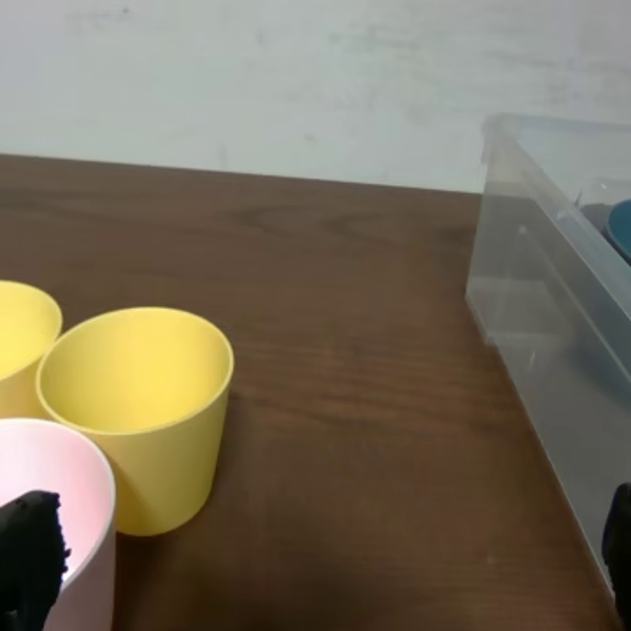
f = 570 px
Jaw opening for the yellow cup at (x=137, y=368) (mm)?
approximately 63 mm
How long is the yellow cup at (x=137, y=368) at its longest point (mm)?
approximately 95 mm
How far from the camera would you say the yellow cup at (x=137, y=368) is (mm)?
approximately 274 mm
